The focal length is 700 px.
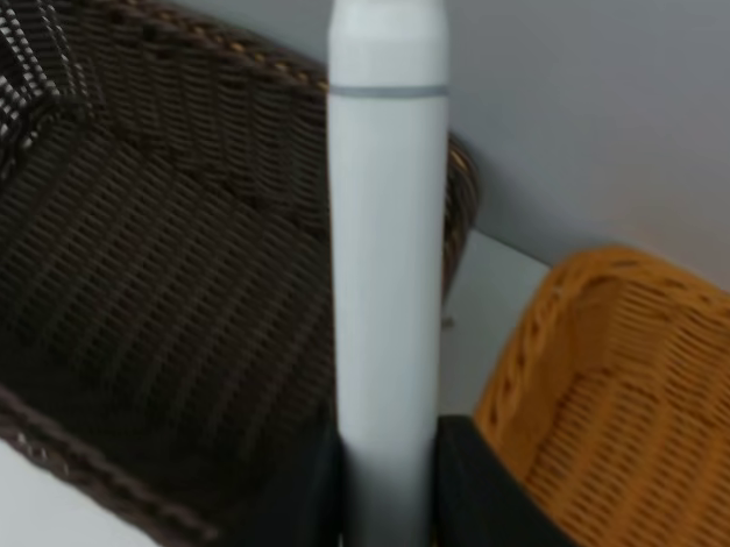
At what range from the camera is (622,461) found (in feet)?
0.35

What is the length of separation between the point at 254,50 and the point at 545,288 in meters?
0.17

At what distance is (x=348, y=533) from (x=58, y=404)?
22.6cm

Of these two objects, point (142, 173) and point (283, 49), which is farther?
point (142, 173)

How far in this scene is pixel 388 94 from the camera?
0.08 meters

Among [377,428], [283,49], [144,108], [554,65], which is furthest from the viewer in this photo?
[144,108]

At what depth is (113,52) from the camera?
35.6 cm

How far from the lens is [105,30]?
0.34m

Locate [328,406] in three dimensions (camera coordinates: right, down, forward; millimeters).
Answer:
(-17, 64, 337)

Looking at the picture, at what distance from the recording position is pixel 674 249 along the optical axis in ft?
1.00

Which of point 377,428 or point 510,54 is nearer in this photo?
point 377,428

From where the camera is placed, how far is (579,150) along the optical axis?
0.925 feet

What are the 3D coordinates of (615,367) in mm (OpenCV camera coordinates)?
(123, 46, 348)

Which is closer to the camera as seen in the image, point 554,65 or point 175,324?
point 554,65

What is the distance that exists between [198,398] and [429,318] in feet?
0.90

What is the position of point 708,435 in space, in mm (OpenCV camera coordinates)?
(164, 78, 339)

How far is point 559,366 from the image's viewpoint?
320 millimetres

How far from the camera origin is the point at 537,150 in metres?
0.30

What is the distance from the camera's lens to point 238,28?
329mm

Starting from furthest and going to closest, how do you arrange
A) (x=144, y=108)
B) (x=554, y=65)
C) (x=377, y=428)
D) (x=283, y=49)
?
(x=144, y=108) > (x=283, y=49) > (x=554, y=65) > (x=377, y=428)

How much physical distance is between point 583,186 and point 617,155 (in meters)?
0.03

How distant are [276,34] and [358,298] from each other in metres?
0.27

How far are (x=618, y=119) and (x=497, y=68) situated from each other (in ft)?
0.16
